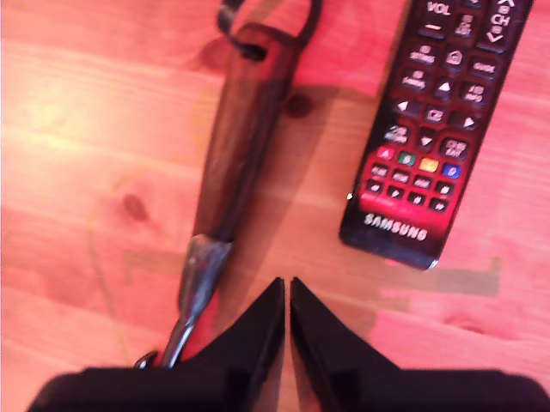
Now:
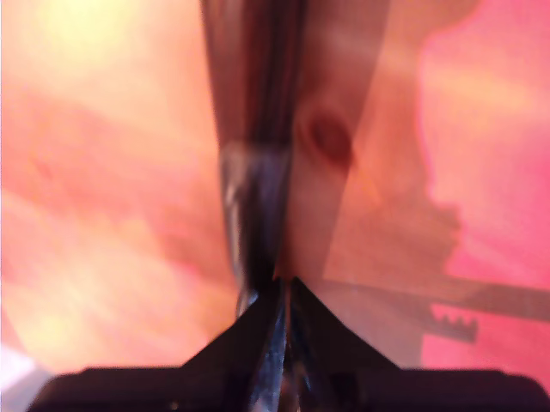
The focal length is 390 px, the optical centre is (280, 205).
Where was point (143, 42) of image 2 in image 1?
[31, 164]
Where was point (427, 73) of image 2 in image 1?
[175, 168]
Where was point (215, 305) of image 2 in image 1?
[82, 324]
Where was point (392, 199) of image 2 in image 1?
[172, 235]
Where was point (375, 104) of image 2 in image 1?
[154, 185]
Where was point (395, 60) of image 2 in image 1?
[159, 163]
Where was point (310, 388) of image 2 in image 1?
on the gripper
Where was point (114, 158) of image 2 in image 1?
[16, 233]
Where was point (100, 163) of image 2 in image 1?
[7, 237]
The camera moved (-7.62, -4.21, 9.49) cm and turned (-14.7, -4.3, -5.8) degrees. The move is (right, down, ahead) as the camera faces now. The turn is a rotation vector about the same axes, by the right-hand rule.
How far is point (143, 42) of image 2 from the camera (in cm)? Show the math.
Match in image 1: (31, 164)
Lens distortion: small
Without the rotation = (31, 164) rotated by (14.7, 4.3, 5.8) degrees = (66, 37)
Shift in x = 66 − 143 = -77 px
Pixels from centre = 66 − 280 = -214 px
Depth = (focal length × move right − pixels from centre × move ahead) ÷ shift = (390 × (-7.62) − (-214) × 9.49) ÷ (-77) = (-2971.8 − (-2030.86)) ÷ (-77) = -940.94 ÷ (-77) = 12.2 cm
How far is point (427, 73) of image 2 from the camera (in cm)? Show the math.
Match in image 1: (175, 168)
Lens distortion: small
Without the rotation = (175, 168) rotated by (14.7, 4.3, 5.8) degrees = (210, 54)
Shift in x = 210 − 427 = -217 px
Pixels from centre = 210 − 280 = -70 px
Depth = (focal length × move right − pixels from centre × move ahead) ÷ shift = (390 × (-7.62) − (-70) × 9.49) ÷ (-217) = (-2971.8 − (-664.3)) ÷ (-217) = -2307.5 ÷ (-217) = 10.6 cm
